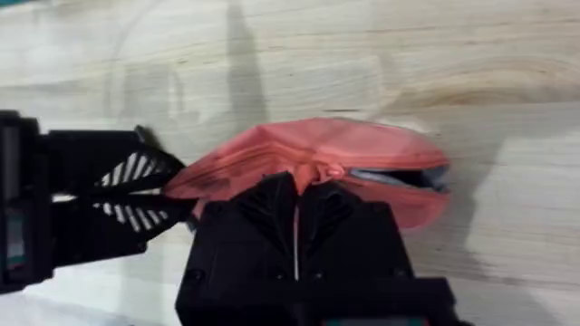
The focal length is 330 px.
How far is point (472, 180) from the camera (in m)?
0.26
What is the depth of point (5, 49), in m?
0.43
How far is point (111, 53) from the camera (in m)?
0.37
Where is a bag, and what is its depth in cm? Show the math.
Position in the image: (408, 158)
Edges: (197, 162), (441, 178)
Apparent span = sqrt((441 - 197)^2 + (178 - 162)^2) = 245 px
Actual span: about 18.1 cm
Distance from the camera = focal length * actual span / apparent span = 330 * 18.1 / 245 = 24.4 cm
